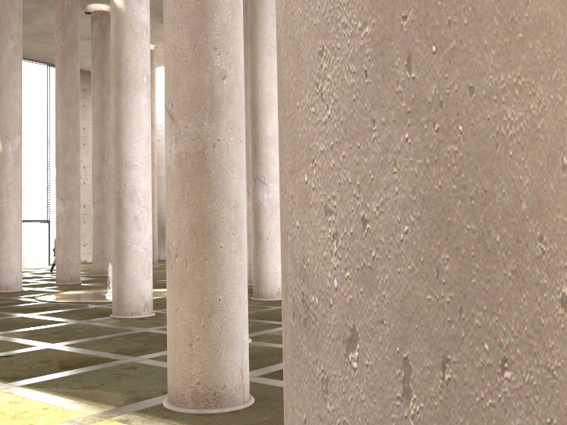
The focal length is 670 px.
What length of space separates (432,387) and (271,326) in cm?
1037

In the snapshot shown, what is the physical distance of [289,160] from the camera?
1.62 m

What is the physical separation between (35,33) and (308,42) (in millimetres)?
30758

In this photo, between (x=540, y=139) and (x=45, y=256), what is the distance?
35.1 m

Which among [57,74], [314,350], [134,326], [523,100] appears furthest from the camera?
[57,74]

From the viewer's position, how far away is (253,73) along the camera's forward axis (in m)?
16.2

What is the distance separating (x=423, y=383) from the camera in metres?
1.37

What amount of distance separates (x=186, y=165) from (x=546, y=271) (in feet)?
16.9

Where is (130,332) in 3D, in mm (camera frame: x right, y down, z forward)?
(-2544, 1991, 11191)

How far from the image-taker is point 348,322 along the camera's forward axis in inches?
56.9

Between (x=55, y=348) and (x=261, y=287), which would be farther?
(x=261, y=287)

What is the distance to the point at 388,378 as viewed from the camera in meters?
1.39

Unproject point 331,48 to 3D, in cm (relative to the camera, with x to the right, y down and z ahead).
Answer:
(11, -36, 148)

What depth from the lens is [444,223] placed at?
1360 millimetres

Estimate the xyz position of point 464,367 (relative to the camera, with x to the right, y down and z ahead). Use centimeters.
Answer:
(36, 31, 135)

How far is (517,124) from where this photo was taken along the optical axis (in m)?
1.37

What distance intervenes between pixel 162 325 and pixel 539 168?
433 inches

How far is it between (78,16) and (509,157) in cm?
2308

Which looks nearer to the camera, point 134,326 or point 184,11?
point 184,11

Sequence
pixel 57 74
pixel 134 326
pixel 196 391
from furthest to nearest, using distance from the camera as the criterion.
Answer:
pixel 57 74, pixel 134 326, pixel 196 391

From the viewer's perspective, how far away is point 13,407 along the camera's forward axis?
6.47 meters

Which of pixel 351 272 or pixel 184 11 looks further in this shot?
pixel 184 11

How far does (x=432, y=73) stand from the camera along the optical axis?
4.50 feet
